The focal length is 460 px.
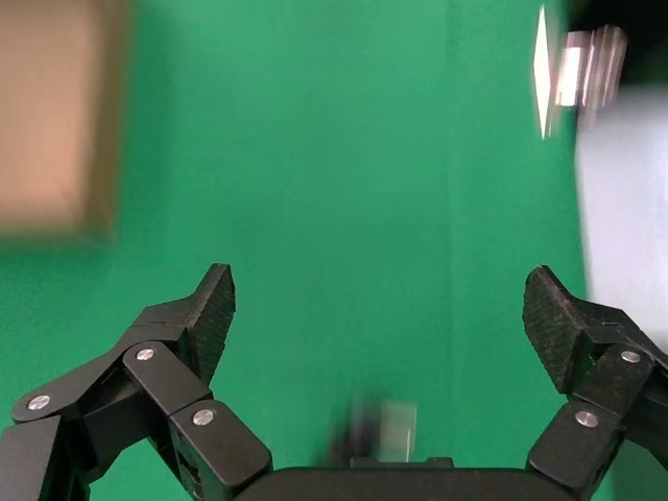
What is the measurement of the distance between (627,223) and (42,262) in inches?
18.05

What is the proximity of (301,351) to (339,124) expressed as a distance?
0.606 ft

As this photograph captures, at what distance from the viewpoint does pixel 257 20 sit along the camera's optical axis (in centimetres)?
39.6

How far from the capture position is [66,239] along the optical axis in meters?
0.362

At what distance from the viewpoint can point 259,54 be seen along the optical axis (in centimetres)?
39.0

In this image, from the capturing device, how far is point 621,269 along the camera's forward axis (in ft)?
1.110

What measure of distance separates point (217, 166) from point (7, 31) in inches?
8.55

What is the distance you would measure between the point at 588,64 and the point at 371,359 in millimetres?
299

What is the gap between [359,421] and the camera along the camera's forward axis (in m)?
0.325

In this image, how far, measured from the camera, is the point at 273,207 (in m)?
0.360

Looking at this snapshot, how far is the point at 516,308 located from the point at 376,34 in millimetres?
256

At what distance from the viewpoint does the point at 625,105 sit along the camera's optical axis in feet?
1.199

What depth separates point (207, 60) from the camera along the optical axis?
1.279 ft

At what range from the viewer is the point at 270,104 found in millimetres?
381

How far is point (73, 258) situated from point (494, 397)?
13.27 inches

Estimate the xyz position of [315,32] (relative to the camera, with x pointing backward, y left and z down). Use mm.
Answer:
(-393, 15, -187)

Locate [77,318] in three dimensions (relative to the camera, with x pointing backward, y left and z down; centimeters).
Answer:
(-35.1, 19.5, 5.2)

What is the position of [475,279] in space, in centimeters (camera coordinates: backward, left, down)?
(-34.2, -10.8, 2.2)
